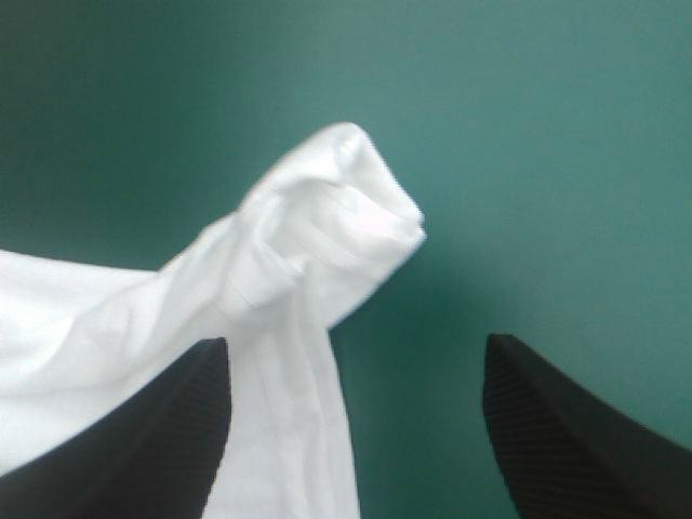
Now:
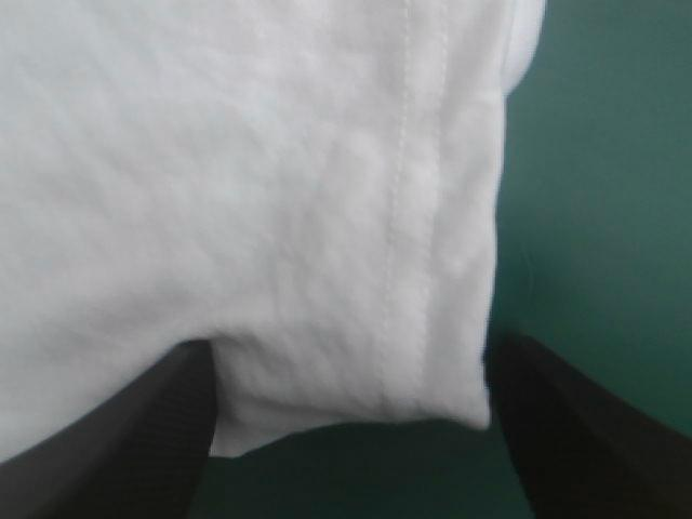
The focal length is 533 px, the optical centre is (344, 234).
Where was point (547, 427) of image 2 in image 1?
on the gripper
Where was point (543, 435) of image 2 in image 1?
on the gripper
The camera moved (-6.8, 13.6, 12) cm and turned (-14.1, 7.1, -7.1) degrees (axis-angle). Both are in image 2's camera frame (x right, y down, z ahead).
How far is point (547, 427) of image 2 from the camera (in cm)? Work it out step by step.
Same point in image 1: it moves with the camera, so can't triangulate
Estimated depth ≈ 9.6 cm
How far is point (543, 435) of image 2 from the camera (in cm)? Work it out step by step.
Same point in image 1: it moves with the camera, so can't triangulate
Estimated depth ≈ 9.8 cm
